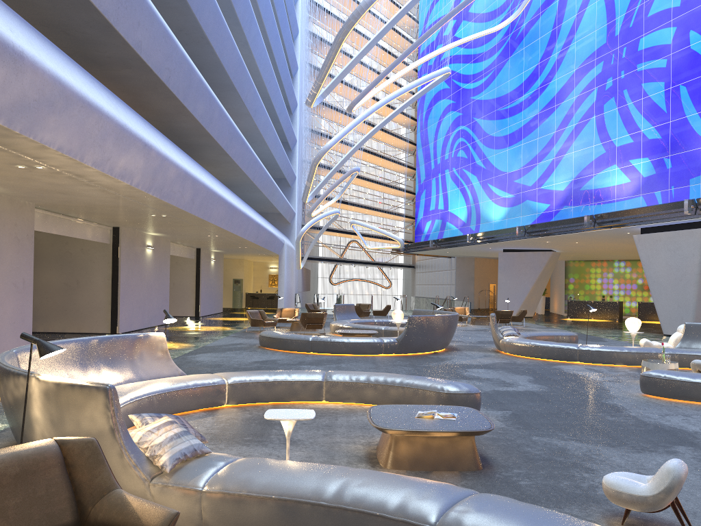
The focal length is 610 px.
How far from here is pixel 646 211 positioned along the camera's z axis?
21769 millimetres

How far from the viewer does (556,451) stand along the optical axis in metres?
6.24

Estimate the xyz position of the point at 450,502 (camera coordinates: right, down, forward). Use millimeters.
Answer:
(580, 1273, 3534)

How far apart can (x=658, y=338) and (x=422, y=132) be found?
87.6 ft

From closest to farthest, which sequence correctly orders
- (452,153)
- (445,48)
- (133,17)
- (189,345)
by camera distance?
(133,17), (189,345), (445,48), (452,153)

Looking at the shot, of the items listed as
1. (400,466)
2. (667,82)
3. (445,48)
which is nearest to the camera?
(400,466)

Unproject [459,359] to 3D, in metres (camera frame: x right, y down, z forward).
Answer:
(2.56, 1.77, 14.24)

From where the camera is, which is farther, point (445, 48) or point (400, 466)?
point (445, 48)

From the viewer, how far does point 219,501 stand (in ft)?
12.6

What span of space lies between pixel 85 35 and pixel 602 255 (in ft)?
107

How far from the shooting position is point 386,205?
59.2 m

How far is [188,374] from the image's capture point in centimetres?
1108

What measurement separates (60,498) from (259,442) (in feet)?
10.5

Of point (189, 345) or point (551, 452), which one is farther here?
point (189, 345)

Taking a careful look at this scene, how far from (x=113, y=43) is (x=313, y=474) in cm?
1196

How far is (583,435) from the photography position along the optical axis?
22.8ft

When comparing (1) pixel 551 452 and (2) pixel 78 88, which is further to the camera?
(2) pixel 78 88

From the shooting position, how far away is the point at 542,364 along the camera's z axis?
1349 cm

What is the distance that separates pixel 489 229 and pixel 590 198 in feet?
28.4

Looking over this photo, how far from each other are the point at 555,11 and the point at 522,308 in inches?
636

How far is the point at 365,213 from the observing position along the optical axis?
5939 centimetres

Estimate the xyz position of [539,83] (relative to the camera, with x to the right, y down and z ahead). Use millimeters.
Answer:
(9589, -10119, 30736)

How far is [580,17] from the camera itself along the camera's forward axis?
2779 centimetres
